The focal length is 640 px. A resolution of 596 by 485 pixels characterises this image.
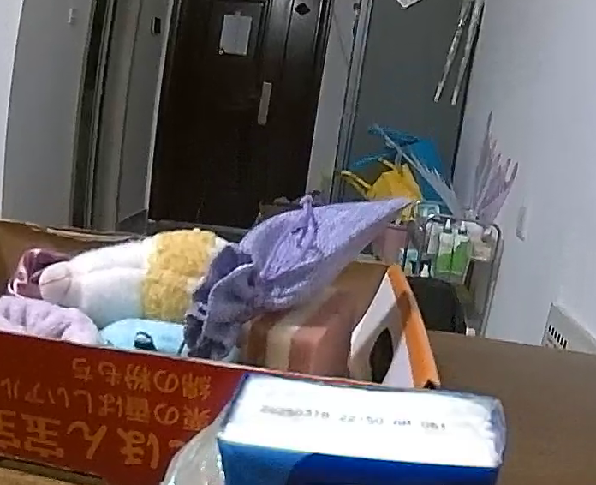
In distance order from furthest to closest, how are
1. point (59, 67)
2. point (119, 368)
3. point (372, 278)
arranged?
point (59, 67)
point (372, 278)
point (119, 368)

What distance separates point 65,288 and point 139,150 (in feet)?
14.24

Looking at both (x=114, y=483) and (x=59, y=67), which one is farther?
(x=59, y=67)

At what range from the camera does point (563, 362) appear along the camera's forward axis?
0.51 metres

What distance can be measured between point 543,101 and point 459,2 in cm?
130.2

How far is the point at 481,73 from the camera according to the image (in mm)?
2625

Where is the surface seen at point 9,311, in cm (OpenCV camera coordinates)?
(-16.3, 3.4, 33.2)

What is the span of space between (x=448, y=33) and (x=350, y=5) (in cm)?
188.2

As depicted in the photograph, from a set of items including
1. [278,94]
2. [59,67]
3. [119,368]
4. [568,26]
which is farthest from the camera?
[278,94]

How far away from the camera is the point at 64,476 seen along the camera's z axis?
26.1 cm

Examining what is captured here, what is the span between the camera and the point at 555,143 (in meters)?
1.58

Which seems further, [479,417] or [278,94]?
[278,94]

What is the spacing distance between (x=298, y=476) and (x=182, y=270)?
248 mm

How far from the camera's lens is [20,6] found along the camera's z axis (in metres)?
2.46

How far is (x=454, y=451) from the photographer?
101mm

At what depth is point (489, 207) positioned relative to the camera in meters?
2.19

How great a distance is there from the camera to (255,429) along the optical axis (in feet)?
0.35

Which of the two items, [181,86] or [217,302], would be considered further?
[181,86]

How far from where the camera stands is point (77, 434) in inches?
9.99

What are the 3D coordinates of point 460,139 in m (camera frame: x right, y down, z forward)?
(0.745, -0.495, 2.899)

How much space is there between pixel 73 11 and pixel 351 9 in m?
2.20

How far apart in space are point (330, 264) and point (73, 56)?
328.3 centimetres

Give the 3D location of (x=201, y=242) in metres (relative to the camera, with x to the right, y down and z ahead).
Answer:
(-0.054, 0.000, 0.356)
